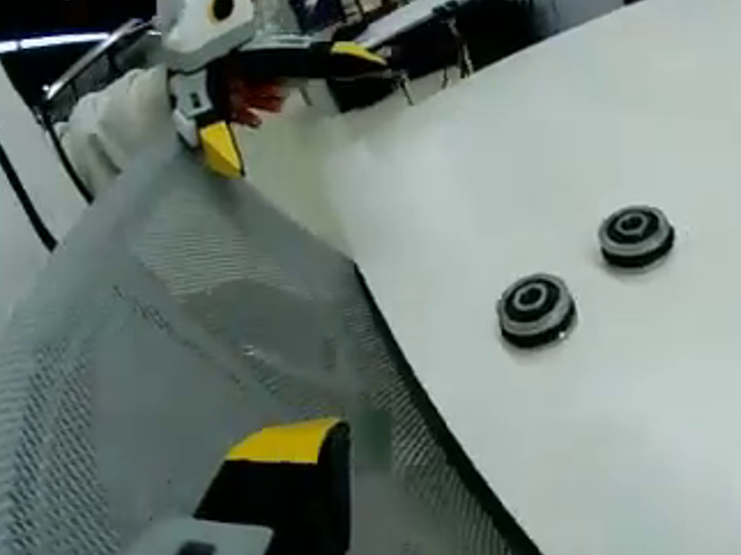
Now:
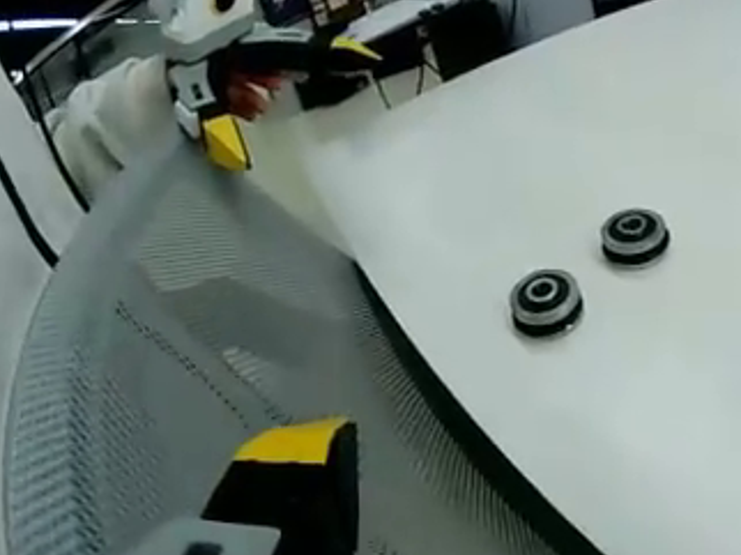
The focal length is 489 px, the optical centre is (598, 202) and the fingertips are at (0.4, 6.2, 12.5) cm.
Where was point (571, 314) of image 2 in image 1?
[563, 321]
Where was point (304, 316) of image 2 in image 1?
[297, 324]
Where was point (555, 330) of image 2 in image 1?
[545, 340]
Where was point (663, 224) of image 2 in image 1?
[667, 222]
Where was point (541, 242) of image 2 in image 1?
[541, 243]
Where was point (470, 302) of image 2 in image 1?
[460, 309]
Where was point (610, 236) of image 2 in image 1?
[609, 237]
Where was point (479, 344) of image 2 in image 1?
[466, 354]
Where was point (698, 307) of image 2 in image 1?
[701, 308]
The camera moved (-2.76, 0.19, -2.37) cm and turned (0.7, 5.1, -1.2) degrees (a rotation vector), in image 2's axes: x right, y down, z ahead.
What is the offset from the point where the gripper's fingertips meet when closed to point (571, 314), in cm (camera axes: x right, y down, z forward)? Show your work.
Match in image 1: (563, 321)
Lens distortion: small
With the camera's turn undone = (563, 321) rotated by (-0.7, -5.1, 1.2) degrees = (516, 327)
Disparity in x = 516 - 571 = -55 px
Pixels from centre = 516 - 598 = -82 px
Depth = (focal length × move right - pixels from centre × move ahead) / disparity = (489 × (-2.76) - (-82) × (-2.37)) / (-55) = (-1349.64 - 194.34) / (-55) = -1543.98 / (-55) = 28.1 cm
Right of the camera = (x - centre x) × depth / focal length = (571 - 598) × 28.1 / 489 = -1.6 cm
Down from the camera = (y - centre y) × depth / focal length = (314 - 202) × 28.1 / 489 = 6.4 cm
Offset = (right, down, depth) - fingertips = (-1.6, 6.4, 28.1) - (0.4, 6.2, 12.5) = (-2.0, 0.2, 15.6) cm
Would closing now pinch that exact spot? no
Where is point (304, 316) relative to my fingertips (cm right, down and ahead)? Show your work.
Match in image 1: (297, 324)
Lens distortion: too large to triangulate
Depth ≈ 26.4 cm
Right of the camera ≈ -18.6 cm
Down from the camera ≈ 7.2 cm
Offset = (right, down, depth) - fingertips = (-18.6, 7.2, 26.4) - (0.4, 6.2, 12.5) = (-19.0, 1.0, 13.9) cm
Would closing now pinch that exact spot? no
